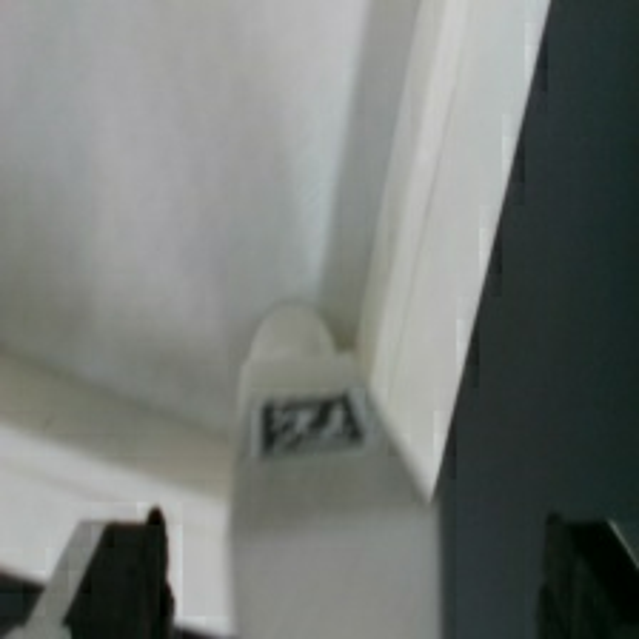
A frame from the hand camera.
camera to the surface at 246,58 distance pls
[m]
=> Depth: 0.140 meters.
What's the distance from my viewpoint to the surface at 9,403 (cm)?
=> Roughly 13.3 centimeters from the viewpoint.
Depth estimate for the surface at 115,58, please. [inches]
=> About 5.4 inches from the camera.
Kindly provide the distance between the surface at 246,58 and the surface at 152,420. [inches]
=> Roughly 2.9 inches.
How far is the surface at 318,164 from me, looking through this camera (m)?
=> Approximately 0.149 meters.
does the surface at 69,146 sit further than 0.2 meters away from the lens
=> No
